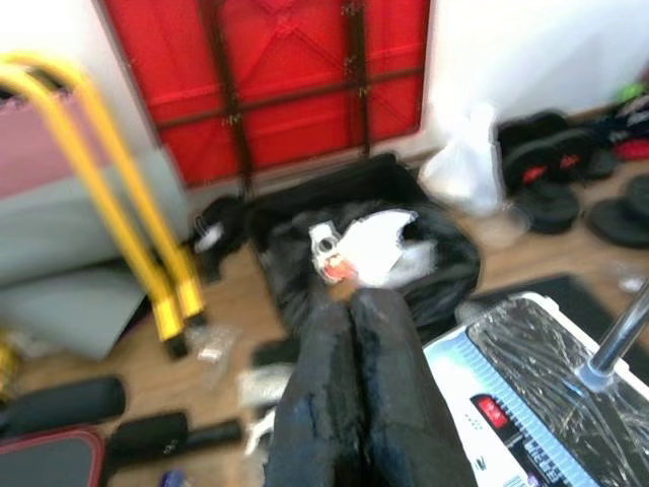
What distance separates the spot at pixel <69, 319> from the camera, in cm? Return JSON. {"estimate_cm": 102.3}
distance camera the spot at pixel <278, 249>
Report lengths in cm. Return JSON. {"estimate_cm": 102.6}
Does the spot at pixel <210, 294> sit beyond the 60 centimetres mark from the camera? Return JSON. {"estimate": true}
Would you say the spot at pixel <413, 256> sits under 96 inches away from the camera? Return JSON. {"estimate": true}
